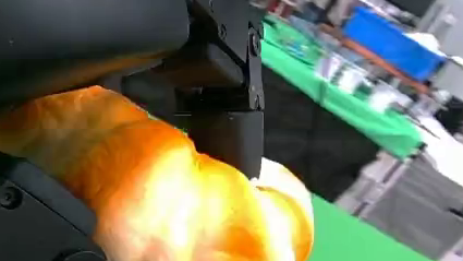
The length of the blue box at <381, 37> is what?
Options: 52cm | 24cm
24cm
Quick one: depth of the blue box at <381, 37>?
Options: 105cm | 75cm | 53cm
105cm
